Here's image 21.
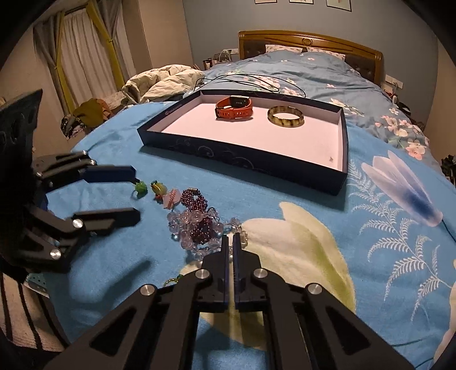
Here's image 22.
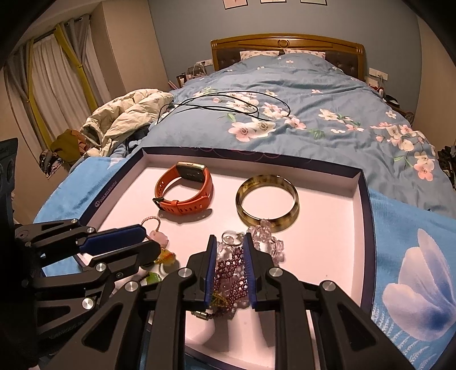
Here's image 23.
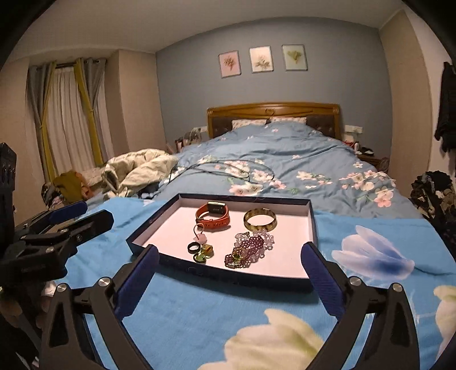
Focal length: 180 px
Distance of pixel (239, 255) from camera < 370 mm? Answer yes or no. Yes.
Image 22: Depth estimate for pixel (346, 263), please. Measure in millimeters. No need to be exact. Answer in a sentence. The estimated depth of pixel (346, 263) from the camera is 116 mm.
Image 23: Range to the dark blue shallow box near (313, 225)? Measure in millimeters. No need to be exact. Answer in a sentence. The camera's distance to the dark blue shallow box near (313, 225) comes out to 260 mm.
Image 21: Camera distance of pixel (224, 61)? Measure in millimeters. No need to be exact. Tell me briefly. Pixel (224, 61) is at a depth of 1985 mm.
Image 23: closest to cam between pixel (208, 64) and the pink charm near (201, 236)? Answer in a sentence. Between pixel (208, 64) and the pink charm near (201, 236), the lens is nearest to the pink charm near (201, 236).
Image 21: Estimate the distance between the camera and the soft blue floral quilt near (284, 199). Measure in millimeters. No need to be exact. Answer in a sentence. From where the picture was taken, the soft blue floral quilt near (284, 199) is about 163 mm away.
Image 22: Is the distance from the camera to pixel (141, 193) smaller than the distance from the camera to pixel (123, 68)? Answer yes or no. Yes.
